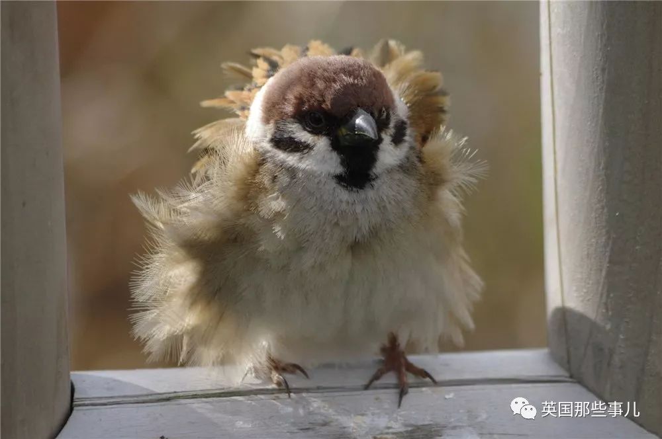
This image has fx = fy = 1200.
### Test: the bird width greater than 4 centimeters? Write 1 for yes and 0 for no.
1

